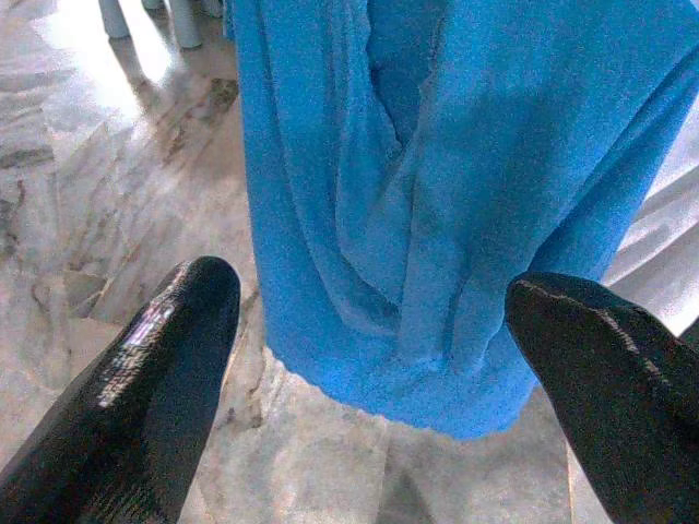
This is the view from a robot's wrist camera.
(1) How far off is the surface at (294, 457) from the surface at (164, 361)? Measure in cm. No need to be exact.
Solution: ~70 centimeters
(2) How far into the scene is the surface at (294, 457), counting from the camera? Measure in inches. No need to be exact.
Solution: ~27 inches
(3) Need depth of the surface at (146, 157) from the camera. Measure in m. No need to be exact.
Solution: ~1.08 meters
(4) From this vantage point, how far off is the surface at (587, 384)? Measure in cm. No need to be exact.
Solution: ~8 centimeters
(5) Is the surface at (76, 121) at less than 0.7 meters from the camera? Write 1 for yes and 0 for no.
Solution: 0
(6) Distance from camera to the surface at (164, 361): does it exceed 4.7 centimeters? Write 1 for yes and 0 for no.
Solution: 1
